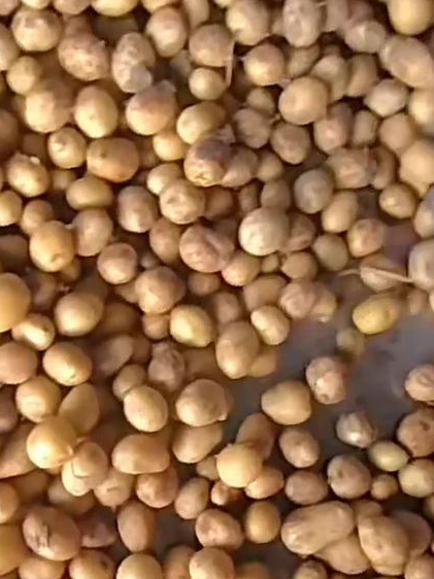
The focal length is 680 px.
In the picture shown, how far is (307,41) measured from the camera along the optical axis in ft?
1.75

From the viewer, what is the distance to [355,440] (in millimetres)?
506

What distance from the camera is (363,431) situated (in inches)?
19.90

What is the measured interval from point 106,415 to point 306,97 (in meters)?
0.28

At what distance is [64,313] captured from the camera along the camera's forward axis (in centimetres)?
47.2

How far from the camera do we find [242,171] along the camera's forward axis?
1.708 ft

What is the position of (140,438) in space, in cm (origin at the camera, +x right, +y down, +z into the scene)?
(-5.4, 10.5, 46.0)

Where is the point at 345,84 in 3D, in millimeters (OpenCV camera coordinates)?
(98, -155, 556)

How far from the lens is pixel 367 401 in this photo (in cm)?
55.1

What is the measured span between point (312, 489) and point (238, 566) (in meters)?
0.08

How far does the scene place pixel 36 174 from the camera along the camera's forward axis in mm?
490

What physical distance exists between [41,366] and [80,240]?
3.73 inches

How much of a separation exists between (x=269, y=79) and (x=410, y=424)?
0.28 metres

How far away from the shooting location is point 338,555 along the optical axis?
0.48m

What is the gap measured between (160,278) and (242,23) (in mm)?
198

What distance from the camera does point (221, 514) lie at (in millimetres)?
472

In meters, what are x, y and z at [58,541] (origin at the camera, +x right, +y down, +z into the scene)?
(-0.108, 0.172, 0.437)
